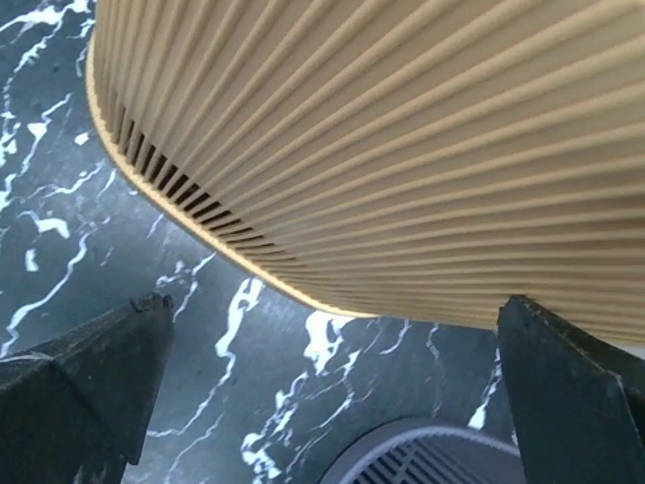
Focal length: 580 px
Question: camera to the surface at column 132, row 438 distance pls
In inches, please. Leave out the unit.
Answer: 5.0

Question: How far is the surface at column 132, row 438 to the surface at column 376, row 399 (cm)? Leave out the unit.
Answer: 25.8

